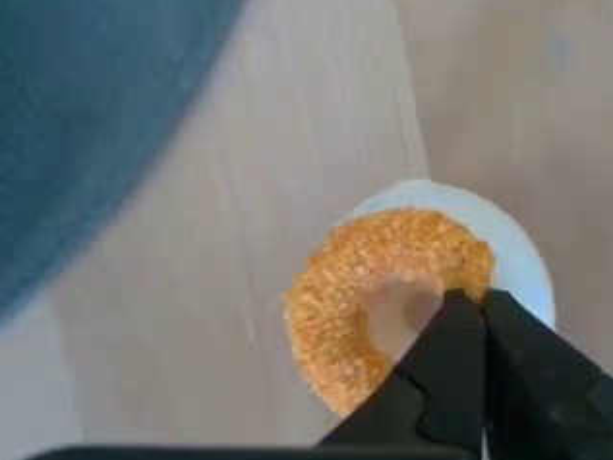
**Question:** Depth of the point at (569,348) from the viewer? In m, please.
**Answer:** About 0.079 m.

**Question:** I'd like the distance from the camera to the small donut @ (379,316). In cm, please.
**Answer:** About 12.3 cm.

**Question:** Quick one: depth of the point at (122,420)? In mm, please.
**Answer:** About 158 mm.

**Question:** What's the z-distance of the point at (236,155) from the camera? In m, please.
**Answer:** About 0.154 m.

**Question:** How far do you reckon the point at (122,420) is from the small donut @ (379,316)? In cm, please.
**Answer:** About 7.3 cm.

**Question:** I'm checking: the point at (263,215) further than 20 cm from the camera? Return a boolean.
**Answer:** False

